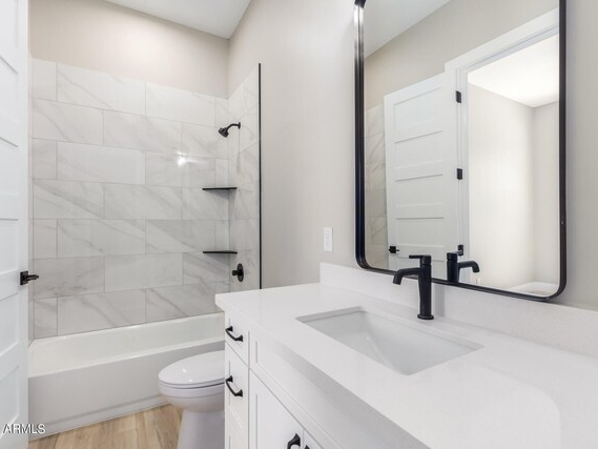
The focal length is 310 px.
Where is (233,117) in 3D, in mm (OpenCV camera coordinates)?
(-568, -940, 2743)

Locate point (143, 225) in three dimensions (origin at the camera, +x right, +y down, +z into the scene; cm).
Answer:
(-126, 1, 256)

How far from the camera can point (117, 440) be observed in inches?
69.0

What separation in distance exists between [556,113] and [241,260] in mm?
2198

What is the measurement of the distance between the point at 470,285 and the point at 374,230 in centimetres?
44

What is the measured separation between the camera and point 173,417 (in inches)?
76.7

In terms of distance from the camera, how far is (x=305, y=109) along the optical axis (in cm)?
166

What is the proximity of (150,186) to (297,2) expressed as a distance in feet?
5.71

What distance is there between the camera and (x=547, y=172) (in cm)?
71

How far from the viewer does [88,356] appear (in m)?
2.29

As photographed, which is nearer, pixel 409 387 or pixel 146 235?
pixel 409 387

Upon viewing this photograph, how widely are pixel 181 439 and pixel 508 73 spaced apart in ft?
6.43

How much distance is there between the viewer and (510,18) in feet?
2.55

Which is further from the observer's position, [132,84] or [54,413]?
[132,84]

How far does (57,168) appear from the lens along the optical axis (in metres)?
2.28

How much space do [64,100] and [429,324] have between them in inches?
109

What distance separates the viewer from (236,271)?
8.33 ft

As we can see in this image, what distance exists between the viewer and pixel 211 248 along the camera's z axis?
2820mm

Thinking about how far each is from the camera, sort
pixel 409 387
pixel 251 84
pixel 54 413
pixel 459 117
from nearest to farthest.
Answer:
pixel 409 387 → pixel 459 117 → pixel 54 413 → pixel 251 84

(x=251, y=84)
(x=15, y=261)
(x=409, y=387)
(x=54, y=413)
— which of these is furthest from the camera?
(x=251, y=84)

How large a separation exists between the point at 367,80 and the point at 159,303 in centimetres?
232

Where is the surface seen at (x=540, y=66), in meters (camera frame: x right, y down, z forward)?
(0.57, -0.37, 0.72)
